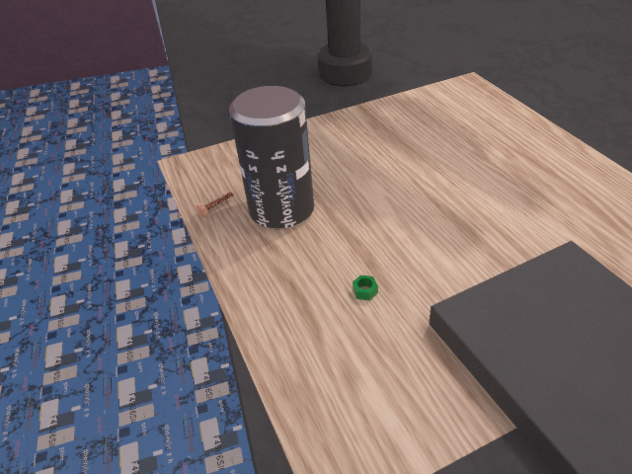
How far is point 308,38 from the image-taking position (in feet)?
2.884

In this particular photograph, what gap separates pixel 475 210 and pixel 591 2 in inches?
24.79

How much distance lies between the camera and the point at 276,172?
1.593 feet

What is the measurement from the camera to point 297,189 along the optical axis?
0.506 m

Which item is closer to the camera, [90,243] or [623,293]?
[623,293]

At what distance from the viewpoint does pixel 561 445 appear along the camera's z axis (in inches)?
13.02

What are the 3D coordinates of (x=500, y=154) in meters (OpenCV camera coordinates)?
(0.207, -0.093, 0.605)

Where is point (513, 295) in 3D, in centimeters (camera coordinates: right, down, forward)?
(15.5, 4.6, 42.2)

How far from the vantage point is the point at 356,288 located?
18.00 inches

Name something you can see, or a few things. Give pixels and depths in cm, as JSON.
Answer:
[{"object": "bolt", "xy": [209, 205], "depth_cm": 55.6}, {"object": "nut", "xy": [364, 282], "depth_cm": 46.9}, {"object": "can", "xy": [274, 155], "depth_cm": 47.4}]

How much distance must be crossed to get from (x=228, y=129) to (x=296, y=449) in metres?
0.429

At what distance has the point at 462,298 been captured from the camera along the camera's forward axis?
0.424 meters

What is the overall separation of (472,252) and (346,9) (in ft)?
1.236

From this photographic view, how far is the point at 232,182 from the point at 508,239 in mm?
293

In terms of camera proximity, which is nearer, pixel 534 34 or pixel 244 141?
pixel 244 141

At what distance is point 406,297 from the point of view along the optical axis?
0.459 m

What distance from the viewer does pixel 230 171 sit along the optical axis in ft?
2.016
